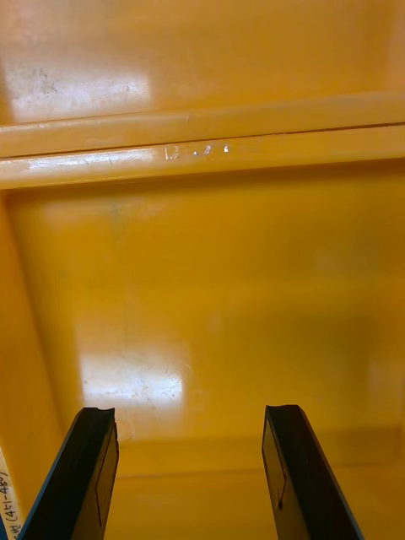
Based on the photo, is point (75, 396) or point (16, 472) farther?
point (75, 396)

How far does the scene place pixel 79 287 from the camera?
0.839ft

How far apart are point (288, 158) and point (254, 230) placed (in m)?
0.08

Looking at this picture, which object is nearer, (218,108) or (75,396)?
(218,108)

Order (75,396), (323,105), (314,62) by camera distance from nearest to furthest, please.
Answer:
(323,105) → (314,62) → (75,396)

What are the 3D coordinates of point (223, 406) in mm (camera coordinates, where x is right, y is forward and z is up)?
(25, 285, -125)

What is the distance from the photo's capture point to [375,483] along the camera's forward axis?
28.2 centimetres

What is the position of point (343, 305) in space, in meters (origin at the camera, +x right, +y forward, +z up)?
(0.115, 0.255, -0.033)

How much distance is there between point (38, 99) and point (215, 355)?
0.23m

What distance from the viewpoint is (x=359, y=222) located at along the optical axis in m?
0.24

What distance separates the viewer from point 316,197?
9.12 inches

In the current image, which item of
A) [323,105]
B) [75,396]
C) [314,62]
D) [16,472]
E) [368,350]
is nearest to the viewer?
[323,105]

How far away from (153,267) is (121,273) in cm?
2.6

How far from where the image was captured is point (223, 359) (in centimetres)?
27.1

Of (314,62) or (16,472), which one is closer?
(314,62)

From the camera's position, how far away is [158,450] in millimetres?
301

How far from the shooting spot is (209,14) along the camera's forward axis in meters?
0.20

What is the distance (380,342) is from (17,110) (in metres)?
0.32

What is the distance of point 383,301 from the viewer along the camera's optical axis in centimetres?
25.3

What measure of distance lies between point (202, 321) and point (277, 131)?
0.15 metres

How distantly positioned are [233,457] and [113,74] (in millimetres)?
326

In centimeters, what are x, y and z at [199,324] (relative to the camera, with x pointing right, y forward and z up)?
(0.4, 26.2, -4.9)

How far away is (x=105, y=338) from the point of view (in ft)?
0.88
